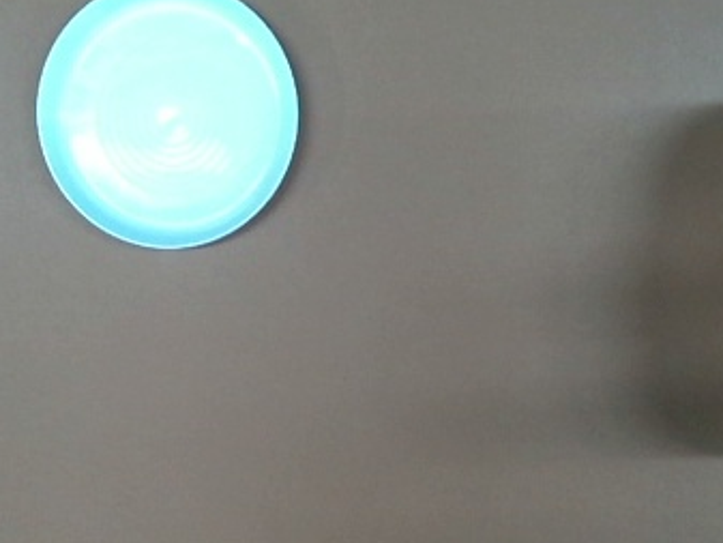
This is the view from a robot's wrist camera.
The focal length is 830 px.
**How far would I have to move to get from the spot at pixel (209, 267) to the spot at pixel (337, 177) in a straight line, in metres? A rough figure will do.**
approx 0.11 m

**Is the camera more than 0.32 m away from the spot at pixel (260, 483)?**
Yes

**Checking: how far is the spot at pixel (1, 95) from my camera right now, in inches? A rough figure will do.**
Looks like 24 in.

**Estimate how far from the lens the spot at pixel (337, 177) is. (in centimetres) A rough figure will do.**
About 61 cm from the camera.

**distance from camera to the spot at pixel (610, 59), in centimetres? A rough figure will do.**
Looks like 61 cm.

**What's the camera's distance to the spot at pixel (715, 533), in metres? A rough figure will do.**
Approximately 0.64 m.

